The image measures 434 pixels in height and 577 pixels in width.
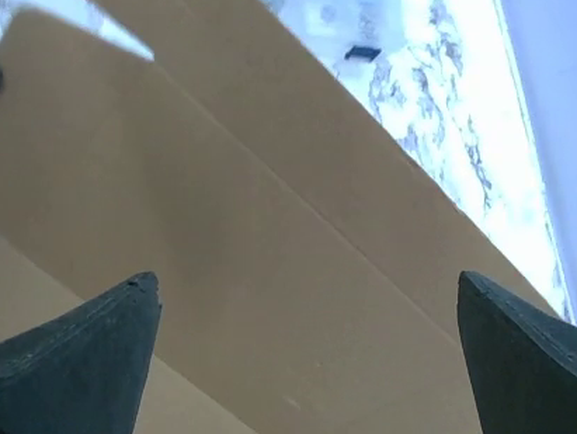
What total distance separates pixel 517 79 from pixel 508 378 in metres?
0.576

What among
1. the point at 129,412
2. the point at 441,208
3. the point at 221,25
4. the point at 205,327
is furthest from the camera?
the point at 205,327

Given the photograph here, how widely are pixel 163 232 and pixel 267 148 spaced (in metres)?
0.091

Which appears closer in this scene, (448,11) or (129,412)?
(129,412)

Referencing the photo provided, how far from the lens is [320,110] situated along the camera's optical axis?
0.819 feet

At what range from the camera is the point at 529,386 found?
0.305ft

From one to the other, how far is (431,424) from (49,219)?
0.901 feet

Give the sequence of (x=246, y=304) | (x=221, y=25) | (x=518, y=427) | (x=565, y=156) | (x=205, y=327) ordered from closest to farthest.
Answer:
1. (x=518, y=427)
2. (x=221, y=25)
3. (x=246, y=304)
4. (x=205, y=327)
5. (x=565, y=156)

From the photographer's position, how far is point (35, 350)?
0.095 meters

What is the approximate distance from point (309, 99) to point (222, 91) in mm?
42

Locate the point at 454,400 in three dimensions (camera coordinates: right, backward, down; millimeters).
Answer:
(104, -338, 115)

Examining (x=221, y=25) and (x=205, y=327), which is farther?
(x=205, y=327)

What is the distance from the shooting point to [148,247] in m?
0.334

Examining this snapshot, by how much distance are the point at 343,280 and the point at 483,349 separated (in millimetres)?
184

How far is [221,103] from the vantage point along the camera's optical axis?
261mm

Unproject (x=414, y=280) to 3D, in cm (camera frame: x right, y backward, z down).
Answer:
(6.8, -29.0, 3.4)

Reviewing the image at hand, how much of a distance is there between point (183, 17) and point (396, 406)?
26.8 centimetres

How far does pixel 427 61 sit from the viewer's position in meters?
0.566

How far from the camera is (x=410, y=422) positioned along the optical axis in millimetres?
365

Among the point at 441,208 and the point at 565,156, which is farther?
the point at 565,156

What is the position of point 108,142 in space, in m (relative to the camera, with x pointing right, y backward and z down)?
(-0.092, -0.291, -0.039)

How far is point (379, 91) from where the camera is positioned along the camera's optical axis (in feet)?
1.765

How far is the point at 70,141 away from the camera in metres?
0.295
